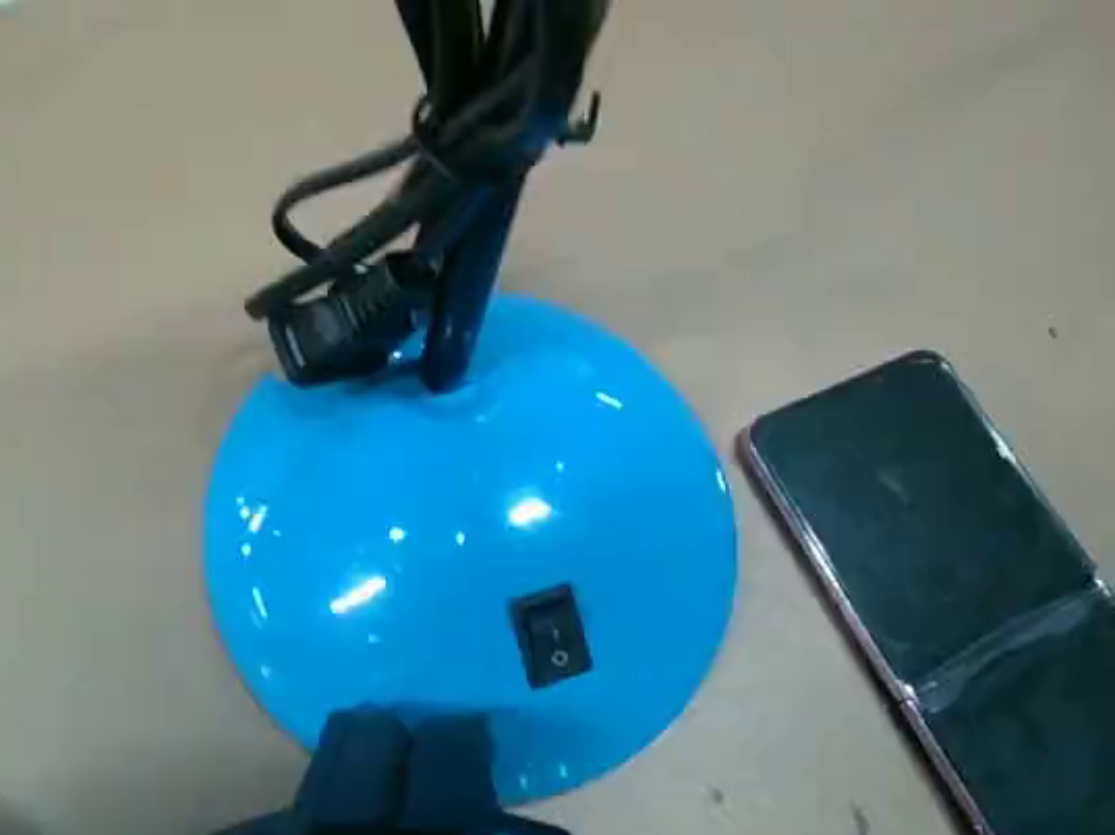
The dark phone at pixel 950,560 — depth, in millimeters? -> 220 mm
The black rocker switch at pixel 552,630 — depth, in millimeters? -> 175 mm
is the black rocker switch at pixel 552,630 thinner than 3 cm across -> yep
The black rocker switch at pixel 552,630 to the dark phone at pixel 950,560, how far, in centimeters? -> 12.5 cm
